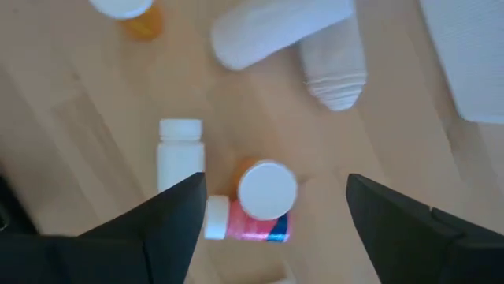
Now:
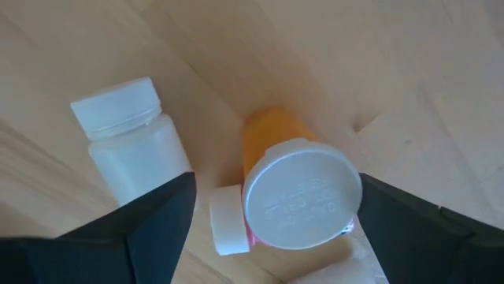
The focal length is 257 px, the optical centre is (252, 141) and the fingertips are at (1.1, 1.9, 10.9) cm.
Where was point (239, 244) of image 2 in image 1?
[221, 228]
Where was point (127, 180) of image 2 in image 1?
[171, 167]
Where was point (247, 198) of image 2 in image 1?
[242, 183]
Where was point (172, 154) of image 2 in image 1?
[200, 161]
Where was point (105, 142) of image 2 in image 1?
[169, 142]
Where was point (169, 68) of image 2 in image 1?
[209, 120]
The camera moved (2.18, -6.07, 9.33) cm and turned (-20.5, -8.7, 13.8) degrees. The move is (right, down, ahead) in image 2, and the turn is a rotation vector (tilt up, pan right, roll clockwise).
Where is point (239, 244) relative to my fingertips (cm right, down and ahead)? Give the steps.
Same point in image 1: (221, 228)
Lens distortion: small
Without the rotation = (221, 228) rotated by (20.5, 8.7, -13.8) degrees = (270, 133)
Shift in y = 133 - 244 = -111 px
Pixels from centre = 133 - 141 = -8 px
Depth = (focal length * move down - pixels from centre * move ahead) / shift = (257 * (-6.07) - (-8) * 9.33) / (-111) = (-1559.99 - (-74.64)) / (-111) = -1485.35 / (-111) = 13.4 cm
Right of the camera = (x - centre x) * depth / focal length = (239 - 252) * 13.4 / 257 = -0.7 cm
Down from the camera = (y - centre y) * depth / focal length = (244 - 141) * 13.4 / 257 = 5.4 cm
Offset = (right, down, depth) - fingertips = (-0.7, 5.4, 13.4) - (1.1, 1.9, 10.9) = (-1.8, 3.5, 2.5) cm
Would closing now pinch that exact spot? no
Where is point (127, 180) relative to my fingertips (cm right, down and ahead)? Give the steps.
Same point in image 1: (171, 167)
Lens distortion: small
Without the rotation = (171, 167) rotated by (20.5, 8.7, -13.8) degrees = (209, 89)
Shift in y = 89 - 180 = -91 px
Pixels from centre = 89 - 141 = -52 px
Depth = (focal length * move down - pixels from centre * move ahead) / shift = (257 * (-6.07) - (-52) * 9.33) / (-91) = (-1559.99 - (-485.16)) / (-91) = -1074.83 / (-91) = 11.8 cm
Right of the camera = (x - centre x) * depth / focal length = (127 - 252) * 11.8 / 257 = -5.7 cm
Down from the camera = (y - centre y) * depth / focal length = (180 - 141) * 11.8 / 257 = 1.8 cm
Offset = (right, down, depth) - fingertips = (-5.7, 1.8, 11.8) - (1.1, 1.9, 10.9) = (-6.8, -0.1, 0.9) cm
Would closing now pinch that exact spot? no
